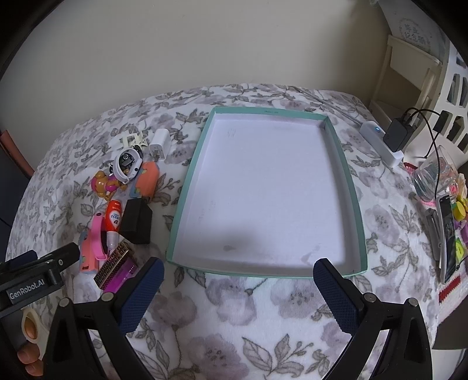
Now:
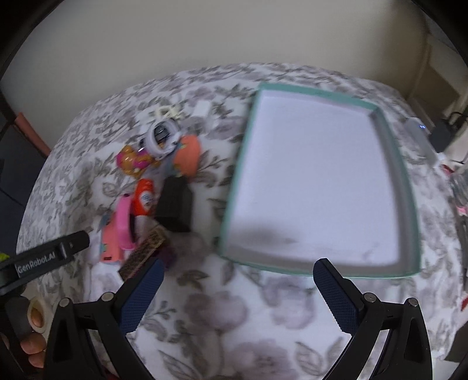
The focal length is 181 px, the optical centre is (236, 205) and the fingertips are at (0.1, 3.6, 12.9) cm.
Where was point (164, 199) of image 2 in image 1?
[127, 217]
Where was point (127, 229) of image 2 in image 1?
[101, 242]
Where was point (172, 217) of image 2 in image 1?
[133, 232]
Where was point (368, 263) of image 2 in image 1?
[308, 265]
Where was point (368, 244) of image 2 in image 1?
[309, 247]
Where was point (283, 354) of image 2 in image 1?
[231, 348]
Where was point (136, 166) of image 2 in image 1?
[107, 189]
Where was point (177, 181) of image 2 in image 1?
[138, 201]
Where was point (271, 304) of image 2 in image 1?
[215, 303]
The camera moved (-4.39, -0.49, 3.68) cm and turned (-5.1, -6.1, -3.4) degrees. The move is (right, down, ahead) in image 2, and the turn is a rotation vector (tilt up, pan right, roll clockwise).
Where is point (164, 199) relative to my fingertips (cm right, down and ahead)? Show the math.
Same point in image 1: (127, 217)
Lens distortion: too large to triangulate
Depth ≈ 17.8 cm
Right of the camera ≈ -7.6 cm
Down from the camera ≈ -0.7 cm
From the fingertips = (right, down, depth) - fingertips = (-7.6, -0.7, 17.8) - (0.1, 3.6, 12.9) = (-7.7, -4.3, 4.9) cm
Would the fingertips close on that exact spot? no
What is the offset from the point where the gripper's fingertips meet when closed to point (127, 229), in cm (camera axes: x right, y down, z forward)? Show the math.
Same point in image 1: (101, 242)
Lens distortion: too large to triangulate
Depth ≈ 17.1 cm
Right of the camera ≈ -12.0 cm
Down from the camera ≈ 2.5 cm
From the fingertips = (right, down, depth) - fingertips = (-12.0, 2.5, 17.1) - (0.1, 3.6, 12.9) = (-12.1, -1.1, 4.2) cm
Would the fingertips close on that exact spot? no
